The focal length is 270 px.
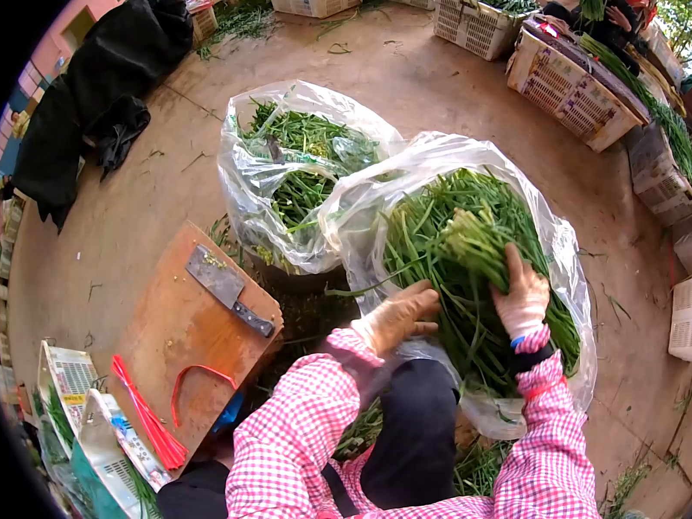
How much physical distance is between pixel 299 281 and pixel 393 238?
13.91 inches

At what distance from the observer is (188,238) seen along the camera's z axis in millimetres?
545

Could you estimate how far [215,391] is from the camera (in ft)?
1.495

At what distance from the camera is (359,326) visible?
0.357 meters

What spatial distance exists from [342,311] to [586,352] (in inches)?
24.73

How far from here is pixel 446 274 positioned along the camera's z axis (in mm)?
473

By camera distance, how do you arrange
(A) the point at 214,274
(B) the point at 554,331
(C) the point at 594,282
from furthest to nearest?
(C) the point at 594,282 → (A) the point at 214,274 → (B) the point at 554,331

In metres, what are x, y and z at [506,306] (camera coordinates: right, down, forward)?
(0.251, 0.076, 0.361)

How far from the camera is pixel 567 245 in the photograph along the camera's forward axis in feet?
1.209

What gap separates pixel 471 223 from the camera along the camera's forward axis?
38.6 cm

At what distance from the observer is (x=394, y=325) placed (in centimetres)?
34.7

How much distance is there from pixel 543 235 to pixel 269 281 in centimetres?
72.5

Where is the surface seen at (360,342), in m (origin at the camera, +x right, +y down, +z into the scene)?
(0.017, 0.108, 0.333)

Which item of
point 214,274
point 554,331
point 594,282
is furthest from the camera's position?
point 594,282

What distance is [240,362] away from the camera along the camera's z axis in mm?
468

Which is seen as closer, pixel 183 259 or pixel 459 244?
pixel 459 244

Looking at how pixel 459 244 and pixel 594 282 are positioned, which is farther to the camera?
pixel 594 282

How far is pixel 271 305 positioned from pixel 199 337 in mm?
189

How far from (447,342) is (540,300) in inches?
7.57

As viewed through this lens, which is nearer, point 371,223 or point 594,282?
point 371,223

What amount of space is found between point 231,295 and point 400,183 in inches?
15.08

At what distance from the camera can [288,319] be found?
767 mm

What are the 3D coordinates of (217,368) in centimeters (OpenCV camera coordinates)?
(-27.2, 22.0, 47.1)
